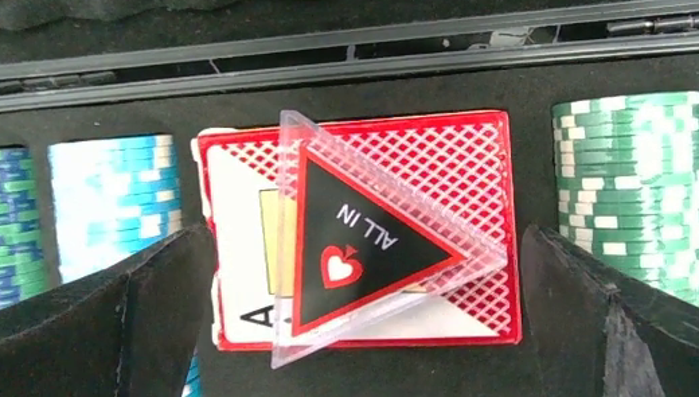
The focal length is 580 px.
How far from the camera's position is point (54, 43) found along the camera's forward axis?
0.620ft

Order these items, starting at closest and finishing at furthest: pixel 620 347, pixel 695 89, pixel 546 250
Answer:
1. pixel 620 347
2. pixel 546 250
3. pixel 695 89

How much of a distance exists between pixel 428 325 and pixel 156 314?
77 millimetres

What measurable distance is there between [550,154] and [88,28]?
5.84 inches

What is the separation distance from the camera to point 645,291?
93mm

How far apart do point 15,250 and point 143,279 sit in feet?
0.356

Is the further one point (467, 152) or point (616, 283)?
point (467, 152)

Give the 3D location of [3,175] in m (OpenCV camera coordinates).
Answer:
(-0.109, -0.008, 0.192)

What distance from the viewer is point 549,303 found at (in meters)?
0.122

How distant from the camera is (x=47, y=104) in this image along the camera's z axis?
0.192 meters

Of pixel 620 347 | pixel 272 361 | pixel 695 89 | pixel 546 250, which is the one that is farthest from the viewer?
pixel 272 361

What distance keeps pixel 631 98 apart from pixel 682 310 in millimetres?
69

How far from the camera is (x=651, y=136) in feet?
0.451

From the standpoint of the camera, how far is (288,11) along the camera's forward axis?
0.172 metres

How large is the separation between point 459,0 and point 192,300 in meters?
0.106

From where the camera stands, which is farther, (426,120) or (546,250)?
(426,120)

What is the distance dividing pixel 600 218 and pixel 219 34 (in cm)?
11.9

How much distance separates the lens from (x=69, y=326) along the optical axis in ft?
0.290

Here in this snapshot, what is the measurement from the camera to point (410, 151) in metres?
0.159

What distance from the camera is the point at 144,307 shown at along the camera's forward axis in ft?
0.369

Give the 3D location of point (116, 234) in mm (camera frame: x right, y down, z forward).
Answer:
(-68, 10, 177)

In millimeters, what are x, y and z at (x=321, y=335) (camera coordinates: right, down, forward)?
(-7, 39, 171)

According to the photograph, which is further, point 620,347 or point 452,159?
point 452,159
